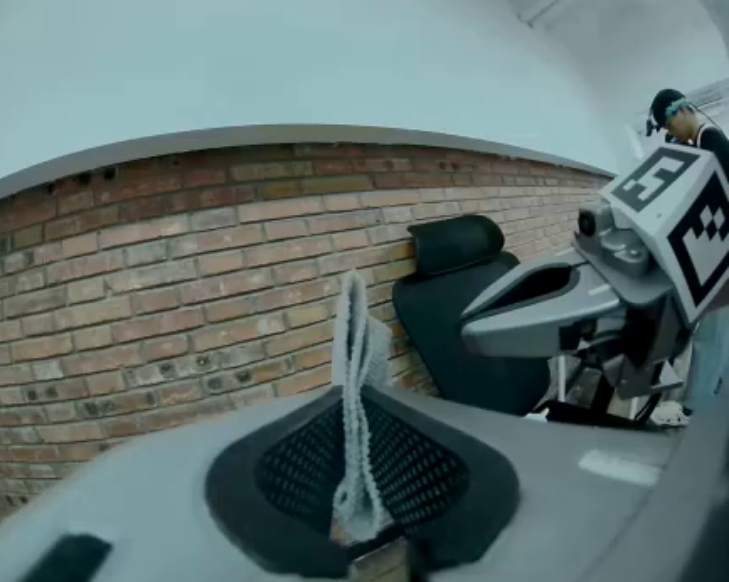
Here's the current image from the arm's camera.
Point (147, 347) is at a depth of 18.9 inches.
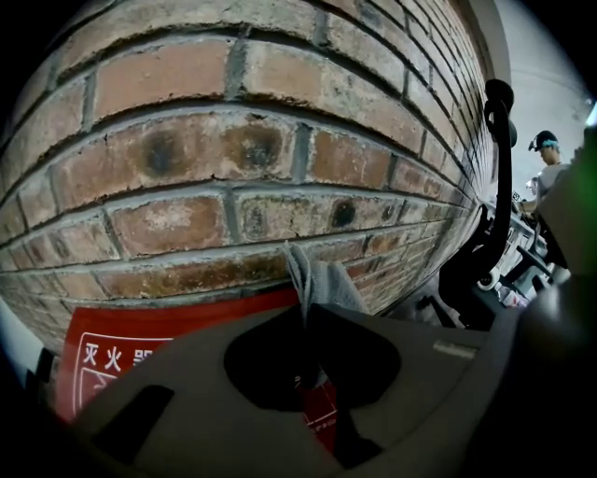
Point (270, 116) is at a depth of 3.2 inches.
